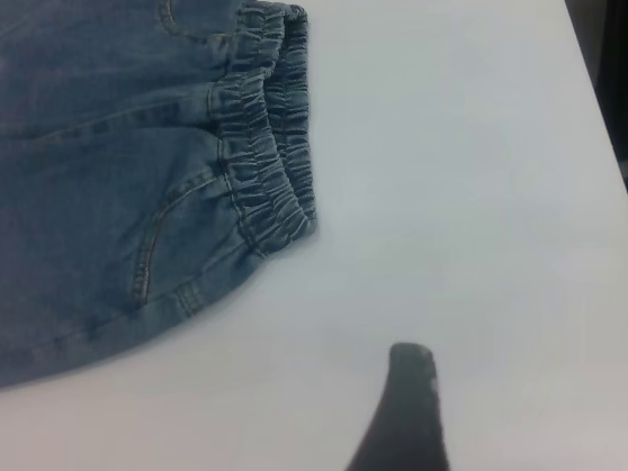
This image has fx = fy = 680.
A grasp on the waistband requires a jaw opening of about 2.6 in.
